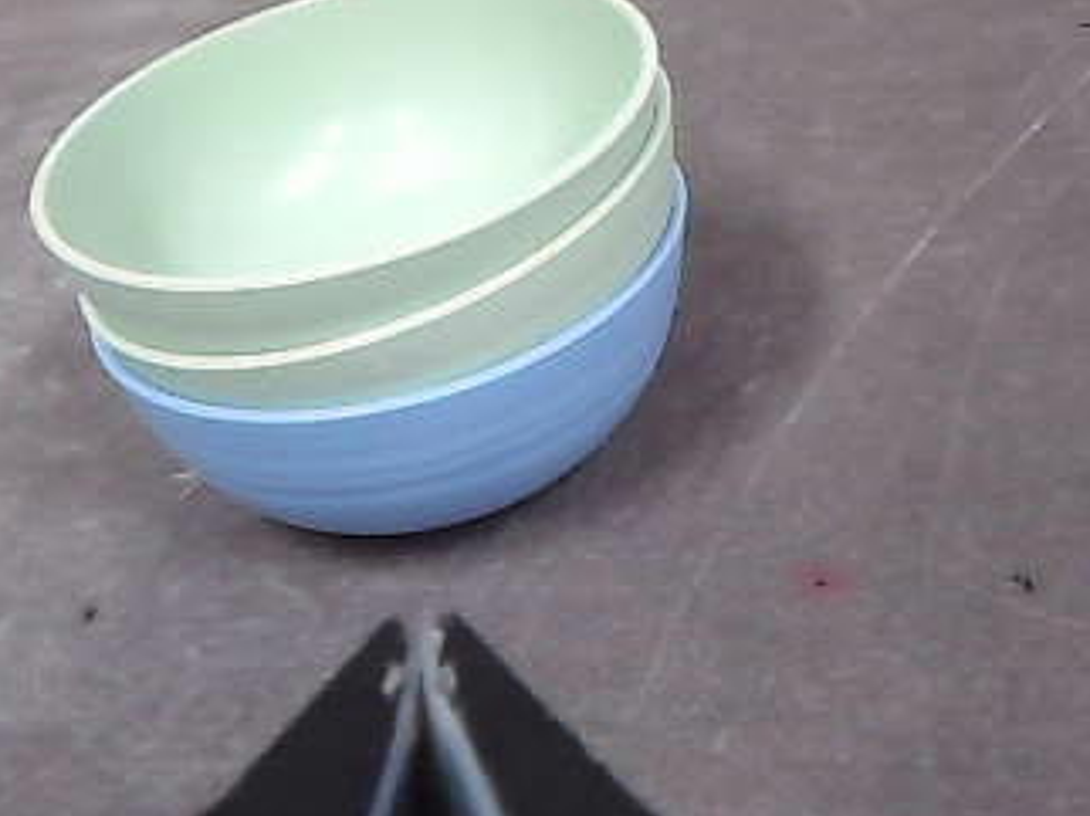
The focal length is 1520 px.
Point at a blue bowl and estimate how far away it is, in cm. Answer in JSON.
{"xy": [438, 455], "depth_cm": 29.7}
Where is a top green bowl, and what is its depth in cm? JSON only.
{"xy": [353, 150], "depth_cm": 38.5}
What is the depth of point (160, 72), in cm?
36.6
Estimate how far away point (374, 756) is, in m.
0.102
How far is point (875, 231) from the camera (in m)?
0.400
